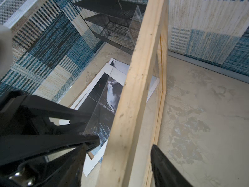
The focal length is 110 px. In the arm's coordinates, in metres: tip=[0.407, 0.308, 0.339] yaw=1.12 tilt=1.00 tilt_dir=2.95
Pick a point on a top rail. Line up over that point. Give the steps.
Top rail: at (136, 81)
Spot straight below the gripper: (116, 152)
Gap right in the image ≈ 0.027 m
Gap up in the image ≈ 0.054 m
Image right, in the arm's axes = (cos(yaw), sin(yaw)) = (cos(1.12), sin(1.12)) = (0.436, 0.900)
Image up, in the arm's axes = (-sin(yaw), cos(yaw)) = (-0.900, 0.436)
Move = gap right * image right + gap up * image up = 0.027 * (0.436, 0.900) + 0.054 * (-0.900, 0.436) = (-0.037, 0.048) m
New position = tip + move = (0.407, 0.308) + (-0.037, 0.048) = (0.370, 0.356) m
Length of the move = sqrt((-0.037)^2 + 0.048^2) = 0.061 m
Lined up before moving (within 0.02 m)? 0.061 >= 0.02, so no
